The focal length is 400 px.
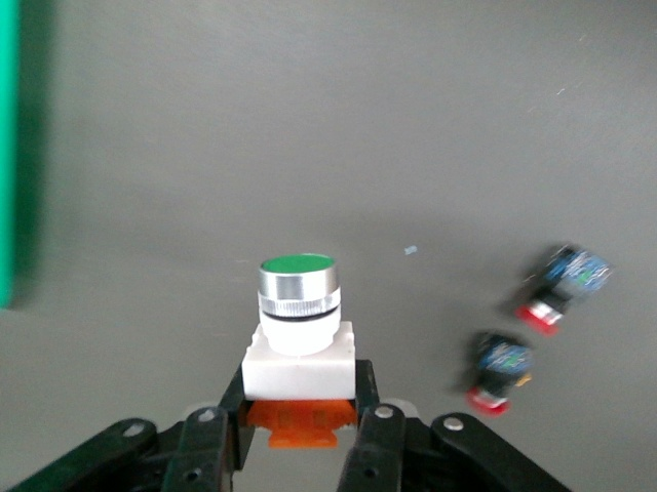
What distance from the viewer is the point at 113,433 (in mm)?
107

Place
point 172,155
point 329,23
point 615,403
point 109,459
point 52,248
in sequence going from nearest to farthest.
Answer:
point 109,459 → point 329,23 → point 172,155 → point 52,248 → point 615,403

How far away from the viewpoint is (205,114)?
331 mm

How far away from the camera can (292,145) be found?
1.105 ft

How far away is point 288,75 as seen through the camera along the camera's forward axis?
31.8 cm

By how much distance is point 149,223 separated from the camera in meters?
0.37

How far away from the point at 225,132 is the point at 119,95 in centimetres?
9.1

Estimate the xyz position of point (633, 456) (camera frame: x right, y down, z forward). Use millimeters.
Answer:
(333, 228, 437)

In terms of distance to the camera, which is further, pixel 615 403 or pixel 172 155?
pixel 615 403

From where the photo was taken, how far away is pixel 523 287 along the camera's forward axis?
1.226 ft

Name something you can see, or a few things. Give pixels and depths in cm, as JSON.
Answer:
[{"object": "green cap", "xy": [298, 264], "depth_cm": 13.3}]

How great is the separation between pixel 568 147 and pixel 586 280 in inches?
4.56

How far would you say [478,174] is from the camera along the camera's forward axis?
0.34m

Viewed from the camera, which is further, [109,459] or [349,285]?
[349,285]

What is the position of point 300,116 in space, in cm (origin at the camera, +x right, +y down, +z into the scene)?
(-2.6, -11.1, 32.9)

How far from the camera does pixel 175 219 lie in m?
0.36

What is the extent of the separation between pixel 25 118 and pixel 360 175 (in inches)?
11.42

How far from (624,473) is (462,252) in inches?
13.17
